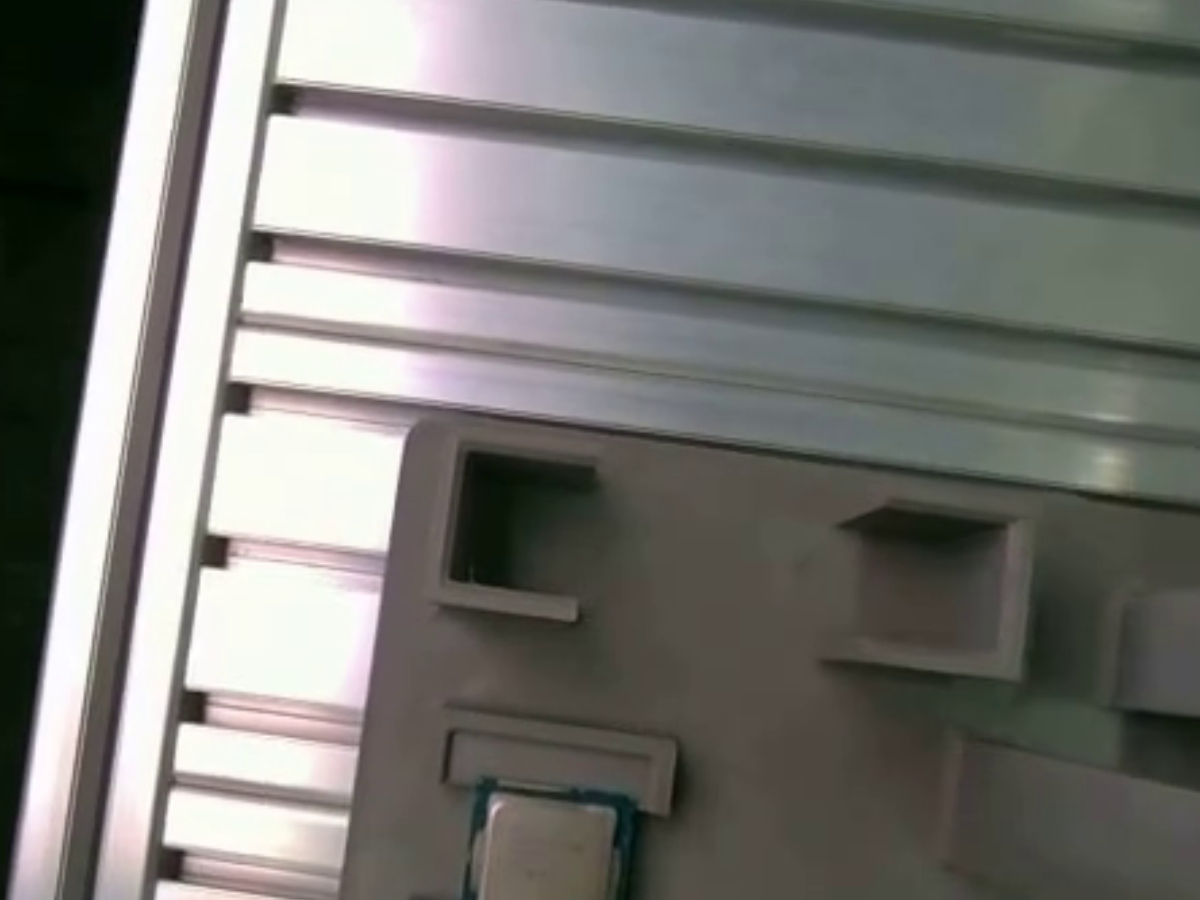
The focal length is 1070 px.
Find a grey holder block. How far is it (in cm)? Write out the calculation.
Pixel: (544, 752)
Endpoints: (445, 745), (673, 778)
Apparent span = sqrt((673 - 445)**2 + (778 - 745)**2) = 230 px
Physical span ~ 5.4 cm
Distance = focal length * physical span / apparent span = 1070 * 5.4 / 230 = 25.1 cm
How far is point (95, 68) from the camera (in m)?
1.17
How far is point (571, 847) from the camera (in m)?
0.25
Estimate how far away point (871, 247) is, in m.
0.27
